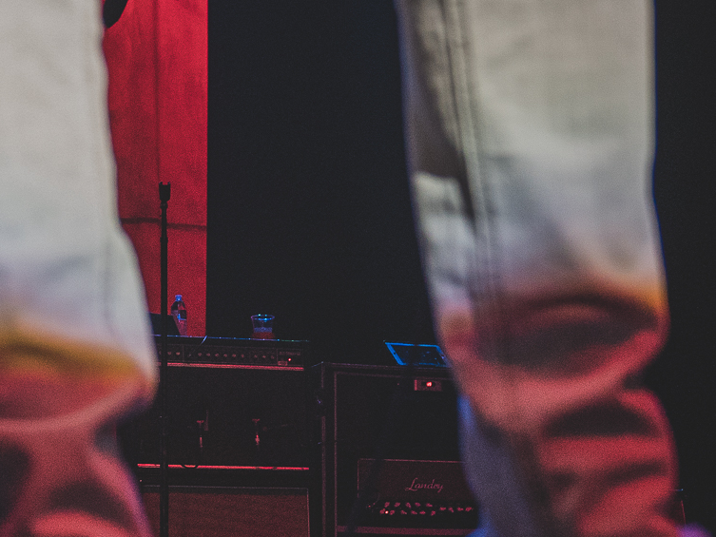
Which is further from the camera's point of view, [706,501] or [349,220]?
[349,220]

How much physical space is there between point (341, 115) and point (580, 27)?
14.8ft

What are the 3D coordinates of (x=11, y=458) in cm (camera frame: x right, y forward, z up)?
(-19, 64, -11)

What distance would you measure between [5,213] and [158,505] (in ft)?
10.3

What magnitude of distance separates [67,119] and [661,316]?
1.19ft

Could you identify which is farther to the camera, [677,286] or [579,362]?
[677,286]

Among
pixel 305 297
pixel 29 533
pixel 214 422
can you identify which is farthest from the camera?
pixel 305 297

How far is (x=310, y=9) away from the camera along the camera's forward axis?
208 inches

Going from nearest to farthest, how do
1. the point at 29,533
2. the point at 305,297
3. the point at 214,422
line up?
the point at 29,533 → the point at 214,422 → the point at 305,297

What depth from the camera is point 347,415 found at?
389cm

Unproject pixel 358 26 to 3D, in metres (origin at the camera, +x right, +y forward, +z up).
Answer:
(0.00, 5.24, 1.06)

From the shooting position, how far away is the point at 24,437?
630 millimetres

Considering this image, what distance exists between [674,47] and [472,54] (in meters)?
3.75

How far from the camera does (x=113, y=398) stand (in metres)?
0.64

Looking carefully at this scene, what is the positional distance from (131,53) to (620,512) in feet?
16.3

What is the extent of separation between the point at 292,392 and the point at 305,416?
94mm

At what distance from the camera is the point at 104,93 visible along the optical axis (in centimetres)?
68

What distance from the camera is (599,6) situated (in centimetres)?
74

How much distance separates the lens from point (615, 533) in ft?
2.19

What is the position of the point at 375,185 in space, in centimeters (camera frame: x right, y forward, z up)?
(7, 517, 36)

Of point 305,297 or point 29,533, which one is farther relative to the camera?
point 305,297

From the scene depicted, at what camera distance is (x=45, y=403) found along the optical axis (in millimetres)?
630

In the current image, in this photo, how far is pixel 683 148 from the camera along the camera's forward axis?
4242 millimetres
